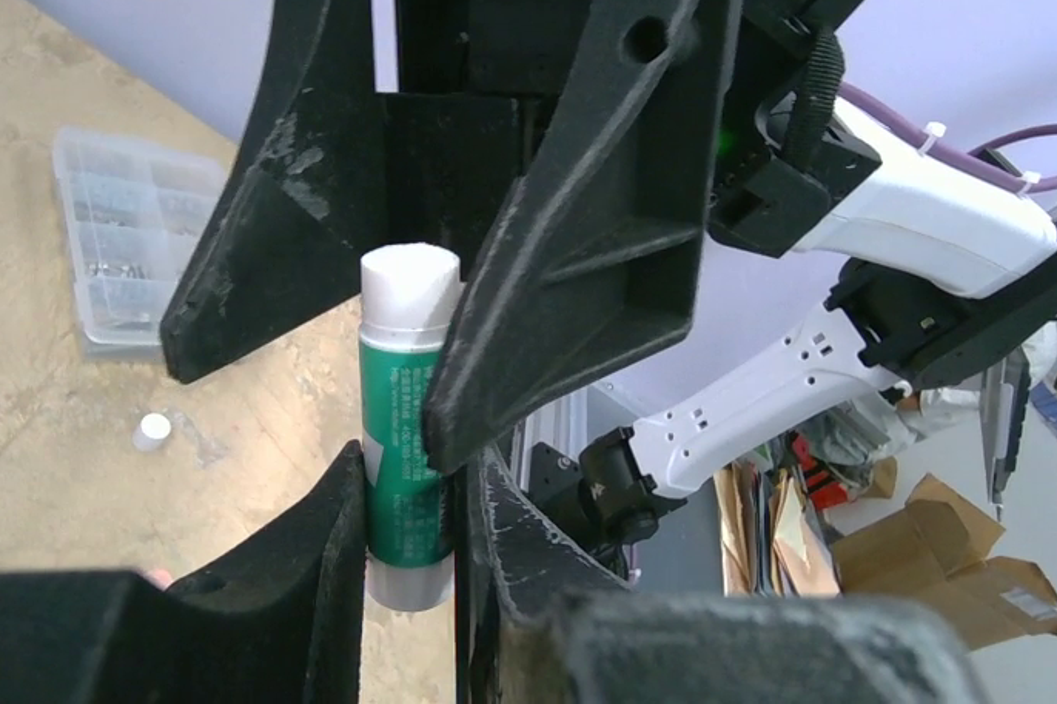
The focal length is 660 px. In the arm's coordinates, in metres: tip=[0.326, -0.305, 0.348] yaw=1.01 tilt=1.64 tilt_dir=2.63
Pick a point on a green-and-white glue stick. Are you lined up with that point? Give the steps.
Green-and-white glue stick: at (409, 271)
Going straight down, the gripper lands at: (426, 448)
Gap right in the image ≈ -0.031 m
Gap up in the image ≈ -0.004 m
Image right, in the arm's axes = (cos(yaw), sin(yaw)) = (cos(1.01), sin(1.01)) = (0.532, 0.847)
Image up, in the arm's axes = (-sin(yaw), cos(yaw)) = (-0.847, 0.532)
Move = gap right × image right + gap up × image up = -0.031 × (0.532, 0.847) + (-0.004) × (-0.847, 0.532) = (-0.013, -0.028) m
Target = tip + move = (0.326, -0.305) + (-0.013, -0.028) = (0.313, -0.333) m
Length of the move = √((-0.013)² + (-0.028)²) = 0.031 m
Lined up (within 0.02 m)? 0.031 ≥ 0.02, so no
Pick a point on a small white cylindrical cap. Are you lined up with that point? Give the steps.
Small white cylindrical cap: at (154, 425)
Going straight down, the gripper lands at: (426, 448)
Gap right in the image ≈ -0.034 m
Gap up in the image ≈ 0.199 m
Image right, in the arm's axes = (cos(yaw), sin(yaw)) = (cos(1.01), sin(1.01)) = (0.532, 0.847)
Image up, in the arm's axes = (-sin(yaw), cos(yaw)) = (-0.847, 0.532)
Move = gap right × image right + gap up × image up = -0.034 × (0.532, 0.847) + 0.199 × (-0.847, 0.532) = (-0.187, 0.077) m
Target = tip + move = (0.326, -0.305) + (-0.187, 0.077) = (0.139, -0.228) m
Length of the move = √((-0.187)² + 0.077²) = 0.202 m
Lined up (within 0.02 m)? 0.202 ≥ 0.02, so no
